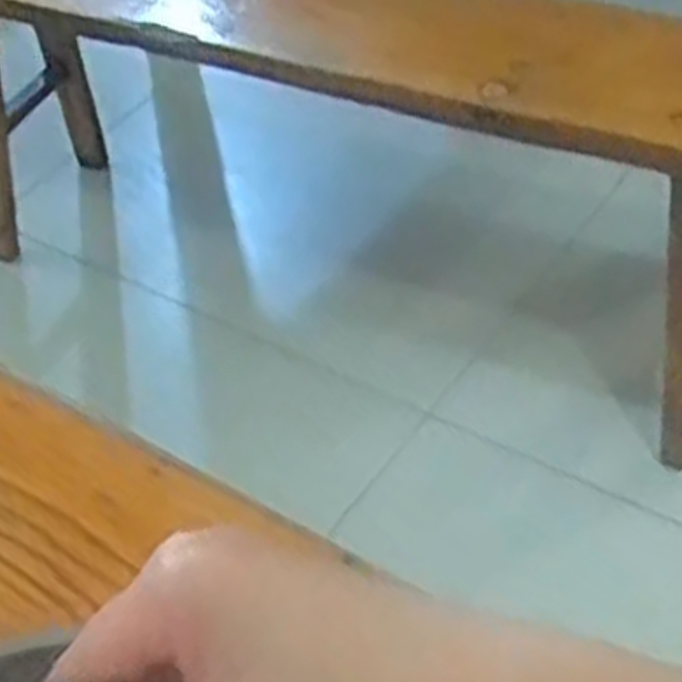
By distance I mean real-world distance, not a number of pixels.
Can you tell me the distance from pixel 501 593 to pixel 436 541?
10.0 cm

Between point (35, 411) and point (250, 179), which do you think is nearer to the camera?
point (35, 411)

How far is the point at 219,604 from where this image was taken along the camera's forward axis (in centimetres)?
31.9

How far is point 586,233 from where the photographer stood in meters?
1.756

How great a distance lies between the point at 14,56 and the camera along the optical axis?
1.841 metres

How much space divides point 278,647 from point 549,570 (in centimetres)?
116.7

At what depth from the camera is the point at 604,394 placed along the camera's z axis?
1.568 m

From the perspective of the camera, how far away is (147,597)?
0.322 meters

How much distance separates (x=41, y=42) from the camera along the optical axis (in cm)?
180.7

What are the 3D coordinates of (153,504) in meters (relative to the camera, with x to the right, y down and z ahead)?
(-0.080, 0.069, 0.515)

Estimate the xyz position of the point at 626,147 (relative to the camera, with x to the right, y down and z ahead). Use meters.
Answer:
(0.293, -0.198, 1.250)

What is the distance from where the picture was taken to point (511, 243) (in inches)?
69.90

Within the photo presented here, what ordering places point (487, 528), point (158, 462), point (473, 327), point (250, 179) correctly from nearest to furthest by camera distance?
point (158, 462) < point (487, 528) < point (473, 327) < point (250, 179)

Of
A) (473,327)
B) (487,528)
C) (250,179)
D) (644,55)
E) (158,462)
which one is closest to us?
(158,462)

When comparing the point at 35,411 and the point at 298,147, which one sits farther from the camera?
the point at 298,147

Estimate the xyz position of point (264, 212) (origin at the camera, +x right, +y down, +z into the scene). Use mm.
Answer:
(-113, -191, 1837)

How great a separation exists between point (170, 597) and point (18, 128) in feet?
5.549

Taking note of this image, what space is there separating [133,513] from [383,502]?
996 mm

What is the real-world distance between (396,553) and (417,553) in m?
0.026

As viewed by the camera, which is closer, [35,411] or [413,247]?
[35,411]

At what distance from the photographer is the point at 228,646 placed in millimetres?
315

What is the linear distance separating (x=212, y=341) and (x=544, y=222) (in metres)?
0.512

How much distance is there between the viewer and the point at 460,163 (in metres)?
1.867
